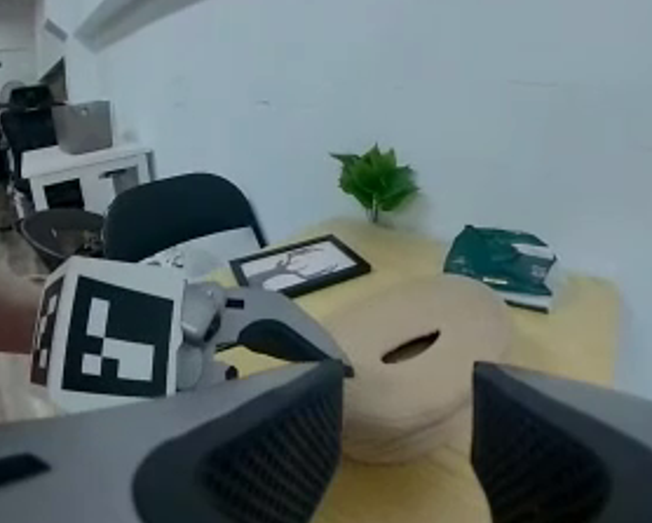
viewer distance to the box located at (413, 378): 31.6 centimetres
